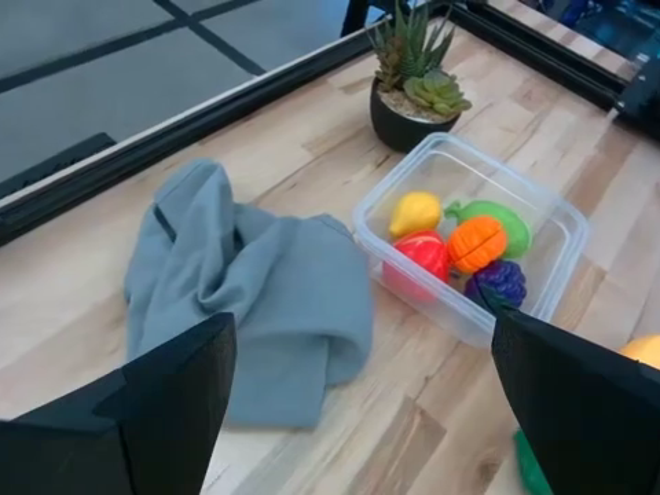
Operator: Compare the grey cloth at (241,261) and the orange toy pumpkin: which is nearer the fingertips? Answer in a sentence.
Robot: Comparing distances from the fingertips to the grey cloth and to the orange toy pumpkin, the shorter one belongs to the grey cloth.
Operator: fingertips to the purple fruit, forward component along the approach axis only? Roughly is fine. Answer in a sentence.
Robot: The approach-axis offset between the TCP and the purple fruit is 242mm.
Operator: how much do we shift the wrist sideways to center the fingers on the purple fruit
Roughly is fine. Answer in a sentence.
Robot: The arm's lateral step to align the jaws with the purple fruit is 138mm to the right.
